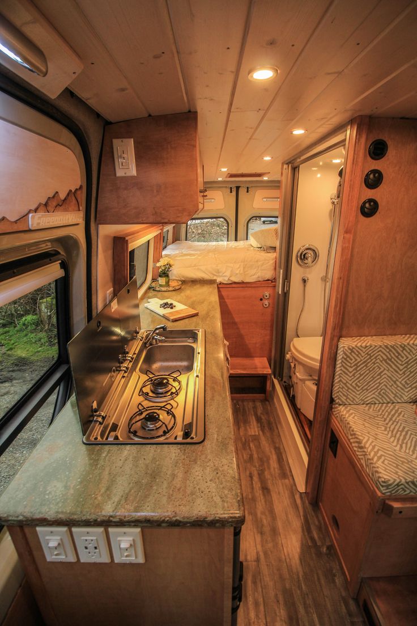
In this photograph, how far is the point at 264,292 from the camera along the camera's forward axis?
3303mm

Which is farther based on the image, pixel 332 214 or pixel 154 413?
pixel 332 214

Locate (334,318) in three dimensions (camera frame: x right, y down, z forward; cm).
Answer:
(70, 3, 167)

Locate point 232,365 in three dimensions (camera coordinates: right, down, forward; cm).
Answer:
(26, 57, 327)

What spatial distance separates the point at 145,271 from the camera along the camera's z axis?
339 cm

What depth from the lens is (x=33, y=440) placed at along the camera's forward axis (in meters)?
1.30

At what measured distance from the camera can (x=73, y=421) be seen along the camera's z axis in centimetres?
129

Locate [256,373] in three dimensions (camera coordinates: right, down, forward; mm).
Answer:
(496, 625, 3135)

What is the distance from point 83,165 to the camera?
4.01 feet

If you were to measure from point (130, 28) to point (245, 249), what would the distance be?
2898 mm

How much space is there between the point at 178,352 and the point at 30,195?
134cm

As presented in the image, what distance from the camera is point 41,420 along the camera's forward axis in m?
1.41

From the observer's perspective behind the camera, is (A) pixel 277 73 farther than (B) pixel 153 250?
No

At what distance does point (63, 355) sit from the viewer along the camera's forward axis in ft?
4.84

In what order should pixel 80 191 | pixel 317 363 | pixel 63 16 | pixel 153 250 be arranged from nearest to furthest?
1. pixel 63 16
2. pixel 80 191
3. pixel 317 363
4. pixel 153 250

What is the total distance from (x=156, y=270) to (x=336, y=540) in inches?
114

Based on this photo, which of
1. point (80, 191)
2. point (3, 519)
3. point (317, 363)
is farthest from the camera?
point (317, 363)

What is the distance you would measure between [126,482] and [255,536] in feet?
4.32

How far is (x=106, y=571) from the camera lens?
3.29 feet

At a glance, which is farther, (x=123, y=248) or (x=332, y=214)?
(x=332, y=214)

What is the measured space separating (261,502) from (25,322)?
189 cm

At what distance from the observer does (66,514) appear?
2.98ft

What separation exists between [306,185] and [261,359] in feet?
5.94
